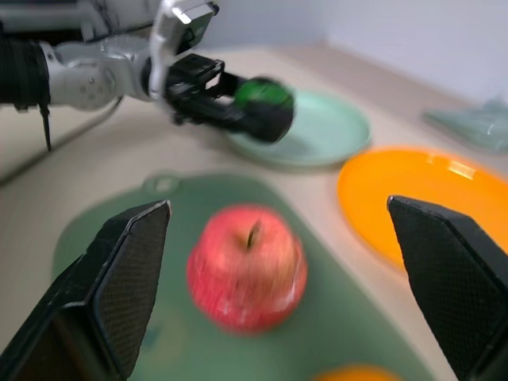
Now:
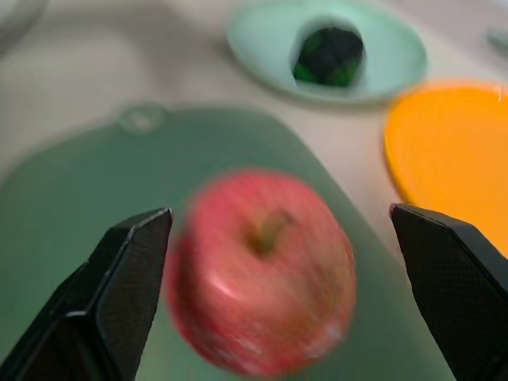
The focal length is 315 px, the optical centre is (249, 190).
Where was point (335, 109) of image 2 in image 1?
[303, 171]
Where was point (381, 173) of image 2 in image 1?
[338, 213]
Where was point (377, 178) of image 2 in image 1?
[335, 217]
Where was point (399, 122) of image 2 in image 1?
[350, 177]
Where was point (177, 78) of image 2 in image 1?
[185, 156]
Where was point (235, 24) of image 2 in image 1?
hidden
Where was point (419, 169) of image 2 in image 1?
[366, 208]
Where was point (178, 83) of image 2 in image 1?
[186, 159]
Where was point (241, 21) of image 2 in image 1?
hidden
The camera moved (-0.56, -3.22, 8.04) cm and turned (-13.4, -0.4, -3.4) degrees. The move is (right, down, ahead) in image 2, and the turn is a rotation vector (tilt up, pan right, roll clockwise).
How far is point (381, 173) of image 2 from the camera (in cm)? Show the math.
Same point in image 1: (338, 213)
Lens distortion: small
With the camera's turn undone = (338, 213) rotated by (13.4, 0.4, 3.4) degrees = (342, 144)
Parallax in x = 342 - 381 = -39 px
Pixels from centre = 342 - 249 = 93 px
Depth = (focal length * move right - pixels from centre * move ahead) / parallax = (315 * (-0.56) - 93 * 8.04) / (-39) = (-176.4 - 747.72) / (-39) = -924.12 / (-39) = 23.7 cm
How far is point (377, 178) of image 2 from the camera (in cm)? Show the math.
Same point in image 1: (335, 217)
Lens distortion: small
With the camera's turn undone = (335, 217) rotated by (13.4, 0.4, 3.4) degrees = (338, 148)
Parallax in x = 338 - 377 = -39 px
Pixels from centre = 338 - 249 = 89 px
Depth = (focal length * move right - pixels from centre * move ahead) / parallax = (315 * (-0.56) - 89 * 8.04) / (-39) = (-176.4 - 715.56) / (-39) = -891.96 / (-39) = 22.9 cm
